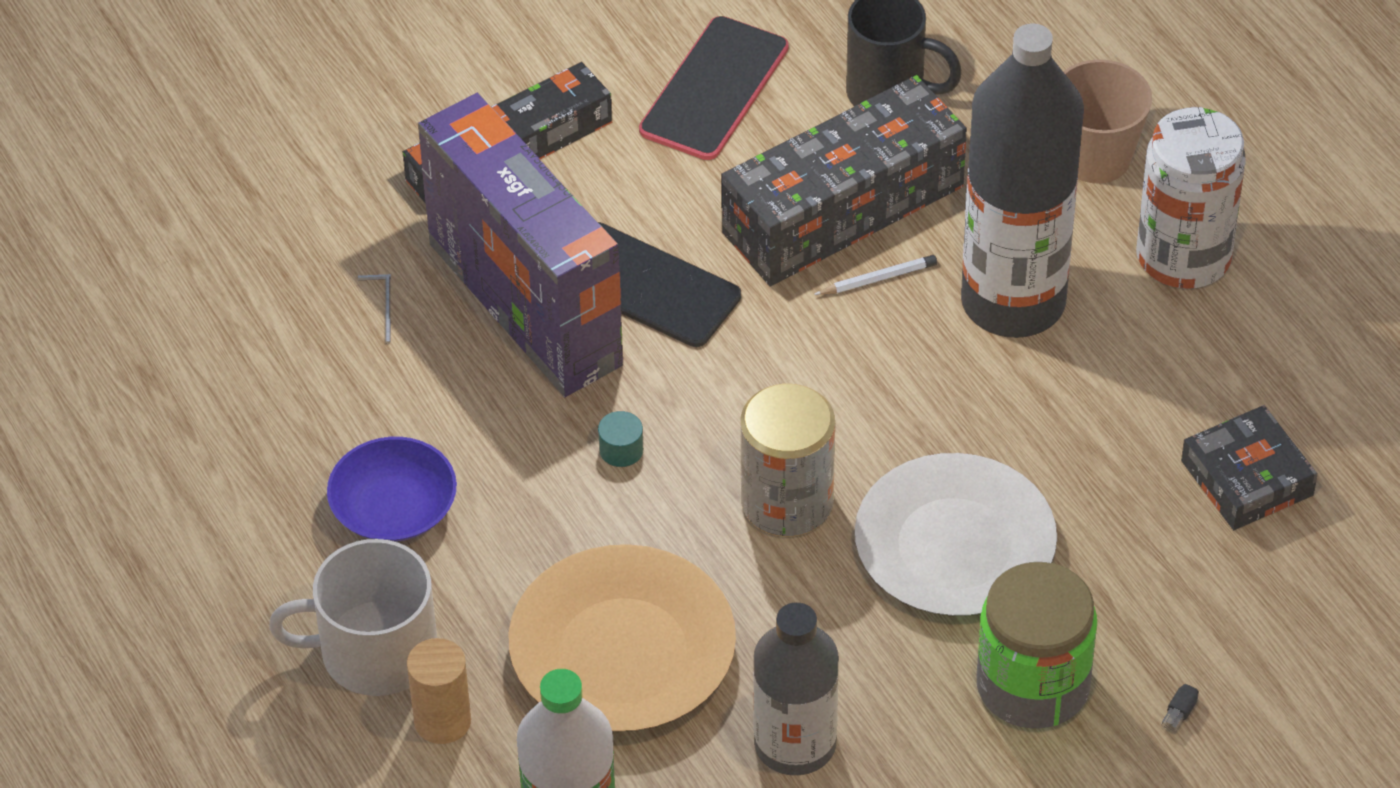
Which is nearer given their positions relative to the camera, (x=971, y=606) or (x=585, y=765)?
(x=585, y=765)

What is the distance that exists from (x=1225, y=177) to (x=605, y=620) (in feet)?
2.032

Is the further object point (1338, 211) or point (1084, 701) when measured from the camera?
point (1338, 211)

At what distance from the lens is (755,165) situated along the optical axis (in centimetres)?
331.8

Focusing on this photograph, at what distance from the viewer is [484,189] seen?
3.202 meters

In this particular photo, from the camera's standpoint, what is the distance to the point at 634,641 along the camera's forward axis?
3.106 m

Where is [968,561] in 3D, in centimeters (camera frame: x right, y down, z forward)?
(21.2, 13.2, 315.0)

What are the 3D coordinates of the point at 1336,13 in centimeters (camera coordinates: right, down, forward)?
(56.1, -33.6, 352.4)

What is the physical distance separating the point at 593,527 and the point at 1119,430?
1.427ft

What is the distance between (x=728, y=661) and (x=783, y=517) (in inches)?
5.54

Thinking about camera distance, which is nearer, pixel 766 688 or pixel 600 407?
pixel 766 688

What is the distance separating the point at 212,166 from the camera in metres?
3.428

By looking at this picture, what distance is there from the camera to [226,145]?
344.3 cm

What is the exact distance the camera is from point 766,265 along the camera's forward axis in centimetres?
331.8

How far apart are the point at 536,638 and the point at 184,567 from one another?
0.961 feet

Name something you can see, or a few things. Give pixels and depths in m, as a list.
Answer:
- phone (714,87): 3.467 m
- cylinder (439,690): 2.997 m

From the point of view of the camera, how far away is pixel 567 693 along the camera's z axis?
2.819 meters

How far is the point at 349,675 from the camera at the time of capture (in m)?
3.069
